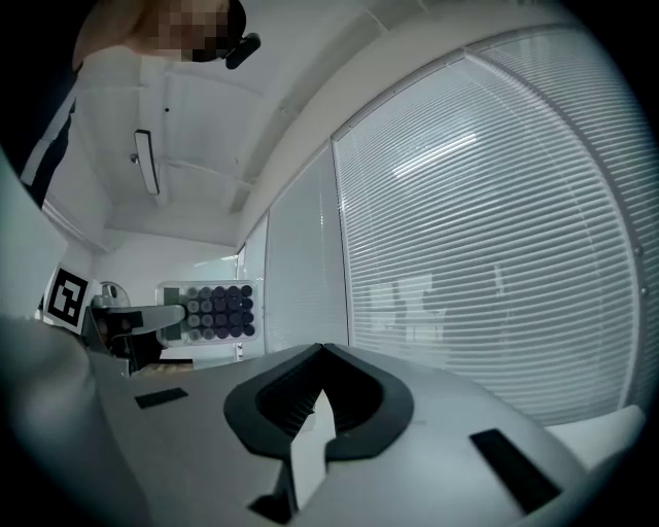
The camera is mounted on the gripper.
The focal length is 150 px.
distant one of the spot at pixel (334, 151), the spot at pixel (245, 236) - The spot at pixel (245, 236).
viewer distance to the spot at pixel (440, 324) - 40.6 centimetres.
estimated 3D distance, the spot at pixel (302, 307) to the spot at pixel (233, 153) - 235.4 centimetres.
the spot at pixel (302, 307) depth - 95.8 centimetres.
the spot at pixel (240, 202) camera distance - 282.0 centimetres.
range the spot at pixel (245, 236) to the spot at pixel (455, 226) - 267.3 centimetres.
